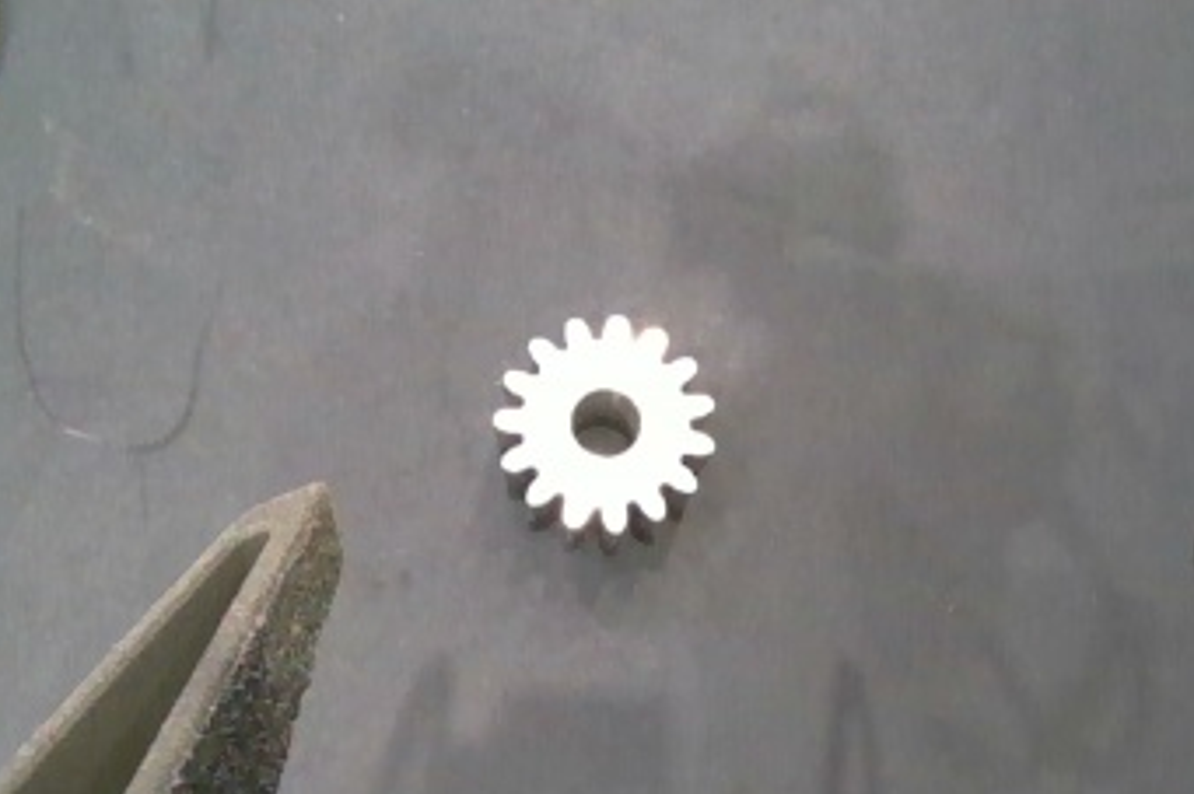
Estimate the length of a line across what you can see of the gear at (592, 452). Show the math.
Real size ~ 4.9 cm
Endpoints: (561, 528), (643, 331)
Apparent size = sqrt((643 - 561)**2 + (528 - 331)**2) = 213 px
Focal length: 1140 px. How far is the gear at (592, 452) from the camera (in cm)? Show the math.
Depth = focal length * real size / apparent size = 1140 * 4.9 / 213 = 26.2 cm
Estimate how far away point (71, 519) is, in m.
0.274
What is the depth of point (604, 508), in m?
0.256
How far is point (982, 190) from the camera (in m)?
0.304
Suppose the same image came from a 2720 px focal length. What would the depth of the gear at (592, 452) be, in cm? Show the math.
Depth = focal length * real size / apparent size = 2720 * 4.9 / 213 = 62.6 cm
